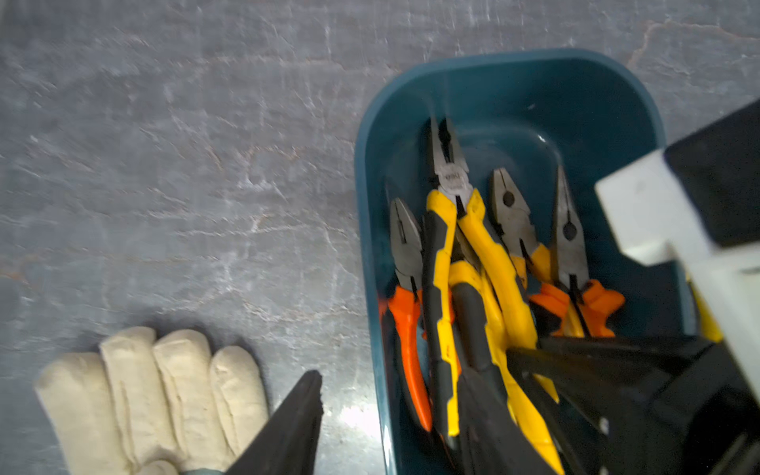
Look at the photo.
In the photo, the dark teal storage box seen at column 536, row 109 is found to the right of the gripper.
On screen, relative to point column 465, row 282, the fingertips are lower.
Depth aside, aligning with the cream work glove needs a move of 15.5 cm left and 8.9 cm down.
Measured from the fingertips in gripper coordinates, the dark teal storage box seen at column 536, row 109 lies 10.5 cm right, 7.6 cm up and 13.6 cm forward.
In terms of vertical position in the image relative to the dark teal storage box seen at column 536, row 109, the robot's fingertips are further down.
